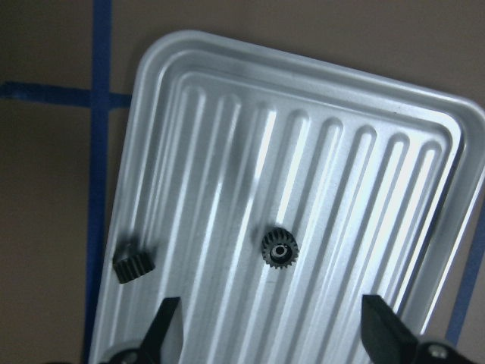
Estimate the camera's range to the bearing gear. (in inches) No need to be exact. Digits only. -> 8
